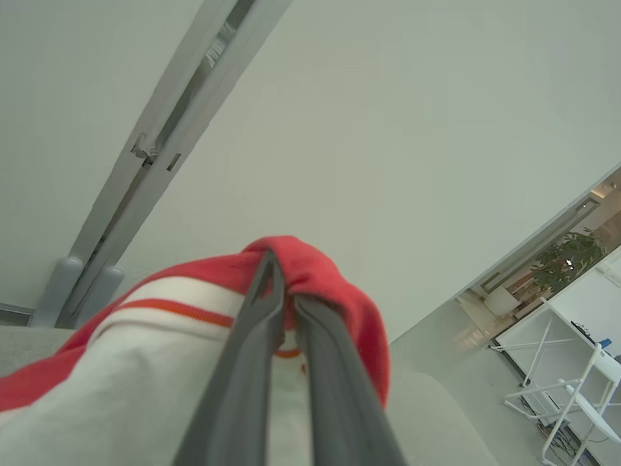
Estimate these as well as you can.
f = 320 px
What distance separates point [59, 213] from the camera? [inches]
18.2 inches.

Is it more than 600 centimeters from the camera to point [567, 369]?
No.

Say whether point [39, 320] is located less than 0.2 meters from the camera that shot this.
No.

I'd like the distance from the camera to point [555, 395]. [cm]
284.0 centimeters.

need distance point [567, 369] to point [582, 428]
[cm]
50.8 centimeters.

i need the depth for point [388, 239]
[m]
0.788 meters.

